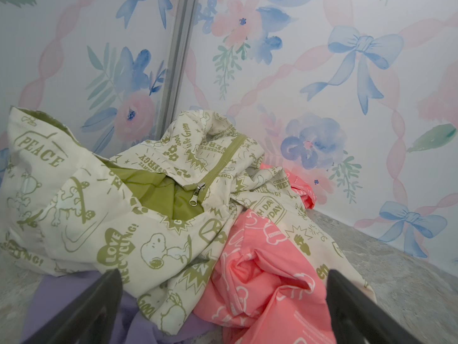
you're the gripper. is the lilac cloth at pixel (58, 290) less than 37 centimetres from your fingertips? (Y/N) Y
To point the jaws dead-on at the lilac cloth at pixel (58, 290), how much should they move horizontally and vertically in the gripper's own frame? 16.6 centimetres to the left, 12.0 centimetres down
